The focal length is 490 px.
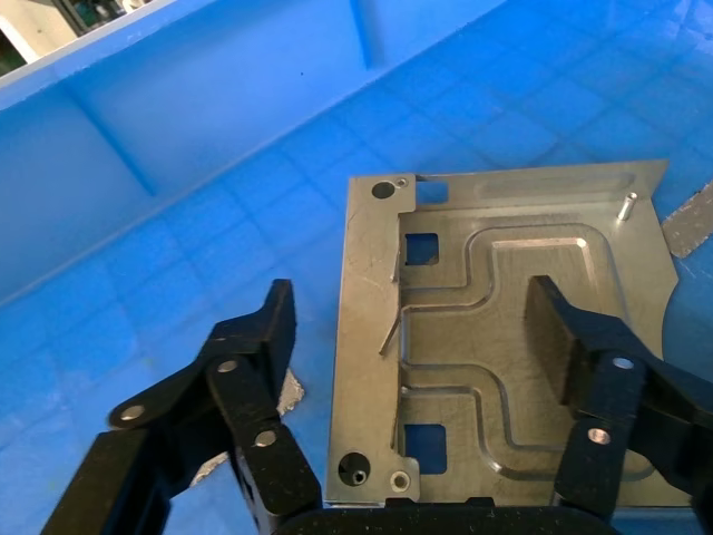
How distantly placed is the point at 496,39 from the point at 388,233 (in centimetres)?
16.8

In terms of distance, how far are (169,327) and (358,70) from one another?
0.167 meters

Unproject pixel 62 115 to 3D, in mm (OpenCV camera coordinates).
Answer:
(-122, -63, 206)

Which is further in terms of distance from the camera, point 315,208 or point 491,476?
point 315,208

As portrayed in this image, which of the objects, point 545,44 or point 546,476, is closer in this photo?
point 546,476

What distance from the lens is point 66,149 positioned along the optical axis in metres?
0.215

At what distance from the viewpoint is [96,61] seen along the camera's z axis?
0.198 m

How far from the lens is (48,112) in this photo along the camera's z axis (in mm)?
202

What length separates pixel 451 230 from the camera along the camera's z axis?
0.655ft

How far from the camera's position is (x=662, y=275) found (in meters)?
0.177

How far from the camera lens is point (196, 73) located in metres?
0.223

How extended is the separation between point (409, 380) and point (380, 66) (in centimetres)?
18.6

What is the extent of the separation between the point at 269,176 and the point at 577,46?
18.4cm

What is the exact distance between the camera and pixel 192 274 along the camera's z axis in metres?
0.230

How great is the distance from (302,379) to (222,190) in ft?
0.394

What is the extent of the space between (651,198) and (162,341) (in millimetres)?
217

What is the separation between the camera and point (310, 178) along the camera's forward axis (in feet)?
0.814

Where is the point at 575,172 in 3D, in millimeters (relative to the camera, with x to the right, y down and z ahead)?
(89, -39, 193)

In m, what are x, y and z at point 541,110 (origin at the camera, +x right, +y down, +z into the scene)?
(0.093, -0.079, 0.241)

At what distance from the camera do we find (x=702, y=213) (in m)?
0.189

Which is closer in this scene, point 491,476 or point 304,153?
point 491,476
